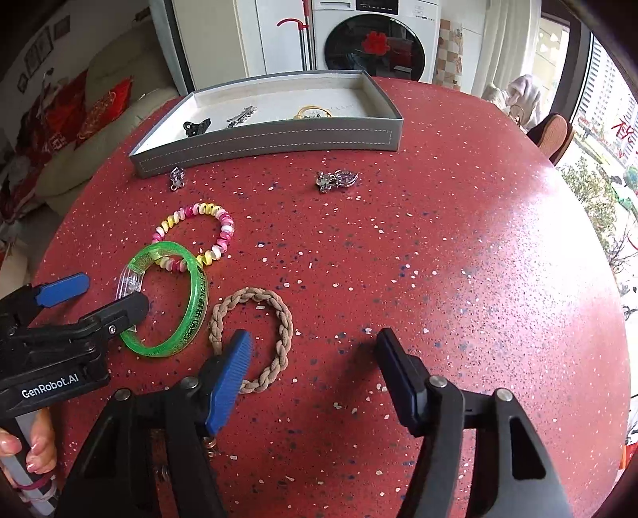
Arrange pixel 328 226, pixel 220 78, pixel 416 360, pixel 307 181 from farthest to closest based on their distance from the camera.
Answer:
pixel 220 78, pixel 307 181, pixel 328 226, pixel 416 360

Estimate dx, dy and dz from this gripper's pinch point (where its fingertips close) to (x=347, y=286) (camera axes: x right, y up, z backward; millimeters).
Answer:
(20, 28, -15)

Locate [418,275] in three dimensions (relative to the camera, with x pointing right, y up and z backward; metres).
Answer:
(0.067, -0.002, -0.145)

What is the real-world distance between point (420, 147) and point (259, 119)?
0.193 metres

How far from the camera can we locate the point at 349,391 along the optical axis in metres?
0.114

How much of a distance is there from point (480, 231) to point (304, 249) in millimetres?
139

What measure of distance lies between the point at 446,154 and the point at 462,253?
13.5 centimetres

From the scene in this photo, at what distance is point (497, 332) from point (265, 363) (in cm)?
14.4

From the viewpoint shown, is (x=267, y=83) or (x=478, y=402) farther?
(x=267, y=83)

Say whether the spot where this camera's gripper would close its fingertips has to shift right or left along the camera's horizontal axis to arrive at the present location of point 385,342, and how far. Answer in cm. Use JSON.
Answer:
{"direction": "right", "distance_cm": 3.1}

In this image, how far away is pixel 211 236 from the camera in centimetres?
17.1

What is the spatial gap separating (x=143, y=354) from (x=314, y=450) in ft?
0.361

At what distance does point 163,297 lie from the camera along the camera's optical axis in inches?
5.79

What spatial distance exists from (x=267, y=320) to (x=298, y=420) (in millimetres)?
59

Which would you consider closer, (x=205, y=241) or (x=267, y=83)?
(x=205, y=241)

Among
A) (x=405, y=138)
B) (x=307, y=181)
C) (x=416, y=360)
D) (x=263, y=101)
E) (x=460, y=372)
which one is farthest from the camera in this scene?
(x=263, y=101)

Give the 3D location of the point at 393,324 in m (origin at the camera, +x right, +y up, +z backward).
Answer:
(0.045, -0.029, -0.130)

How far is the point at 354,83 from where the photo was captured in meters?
0.302

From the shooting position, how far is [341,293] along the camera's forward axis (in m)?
0.142

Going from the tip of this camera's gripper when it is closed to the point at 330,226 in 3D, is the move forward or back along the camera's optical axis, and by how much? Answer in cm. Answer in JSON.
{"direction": "forward", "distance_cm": 3.8}

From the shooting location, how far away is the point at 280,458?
0.097 metres

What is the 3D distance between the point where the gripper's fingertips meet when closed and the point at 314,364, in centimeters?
1.4

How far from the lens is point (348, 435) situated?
10.2 cm

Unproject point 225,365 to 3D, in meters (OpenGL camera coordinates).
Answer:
(-0.034, -0.037, -0.087)

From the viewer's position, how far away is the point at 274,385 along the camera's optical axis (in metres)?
0.118

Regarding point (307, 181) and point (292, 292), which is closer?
point (292, 292)

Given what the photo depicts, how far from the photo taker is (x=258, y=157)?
217mm
